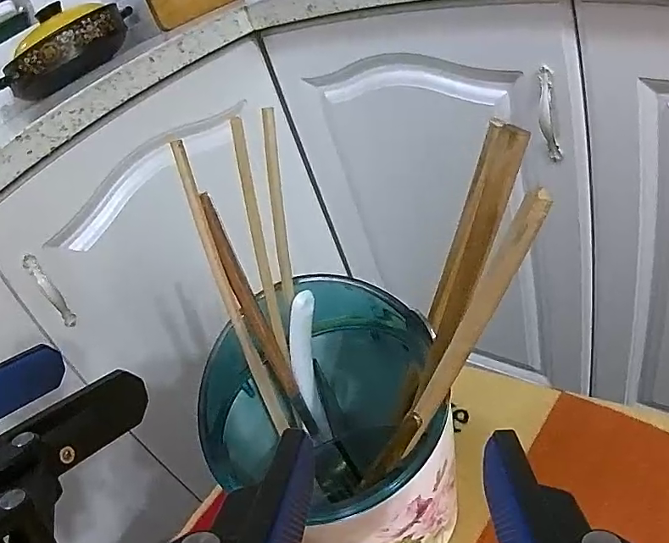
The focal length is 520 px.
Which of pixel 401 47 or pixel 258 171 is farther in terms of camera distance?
pixel 258 171

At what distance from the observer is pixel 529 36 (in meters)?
0.46

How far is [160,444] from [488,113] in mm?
635

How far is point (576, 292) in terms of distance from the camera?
634 millimetres

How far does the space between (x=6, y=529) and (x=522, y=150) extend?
16.2cm

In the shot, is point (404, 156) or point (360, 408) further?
point (404, 156)

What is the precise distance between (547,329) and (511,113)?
33.9 centimetres

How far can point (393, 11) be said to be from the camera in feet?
1.78

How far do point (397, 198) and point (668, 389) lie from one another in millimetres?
483

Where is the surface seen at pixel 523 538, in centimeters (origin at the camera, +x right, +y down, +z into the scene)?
(3.2, 4.6, 7.8)

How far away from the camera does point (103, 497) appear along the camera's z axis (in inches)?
25.78

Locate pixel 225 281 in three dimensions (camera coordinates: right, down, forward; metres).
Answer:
(-0.055, 0.005, 0.262)

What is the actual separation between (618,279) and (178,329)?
0.59 meters

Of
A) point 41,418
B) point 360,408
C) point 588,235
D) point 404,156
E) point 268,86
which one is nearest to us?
point 41,418

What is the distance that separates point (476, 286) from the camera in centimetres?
16.2

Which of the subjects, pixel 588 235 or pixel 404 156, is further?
pixel 404 156

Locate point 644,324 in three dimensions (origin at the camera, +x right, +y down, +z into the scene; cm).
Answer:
(39.5, 6.3, 58.4)

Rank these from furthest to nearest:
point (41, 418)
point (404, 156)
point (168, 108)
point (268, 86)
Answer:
point (268, 86) > point (404, 156) > point (168, 108) > point (41, 418)

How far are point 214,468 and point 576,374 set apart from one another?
66.3cm

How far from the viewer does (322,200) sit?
876mm

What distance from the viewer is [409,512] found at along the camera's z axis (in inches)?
8.44

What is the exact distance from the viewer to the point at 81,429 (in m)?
0.13

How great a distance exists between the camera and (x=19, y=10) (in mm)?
895
